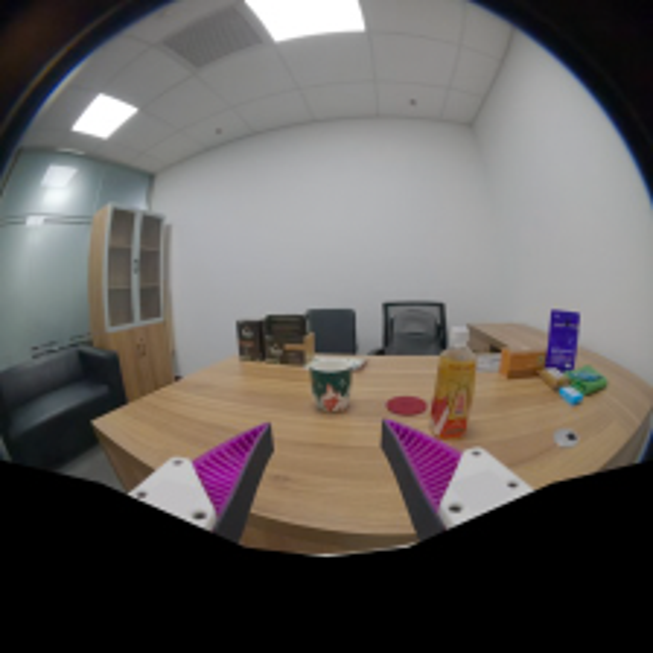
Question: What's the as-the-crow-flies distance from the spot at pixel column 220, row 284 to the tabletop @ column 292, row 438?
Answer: approximately 6.9 ft

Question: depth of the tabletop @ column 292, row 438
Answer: approximately 1.3 ft

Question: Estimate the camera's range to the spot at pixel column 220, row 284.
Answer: approximately 7.2 ft

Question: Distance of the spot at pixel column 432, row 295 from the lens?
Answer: approximately 6.2 ft

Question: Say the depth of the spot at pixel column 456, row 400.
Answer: approximately 1.2 ft

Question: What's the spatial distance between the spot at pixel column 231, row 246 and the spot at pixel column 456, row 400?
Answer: approximately 7.3 ft

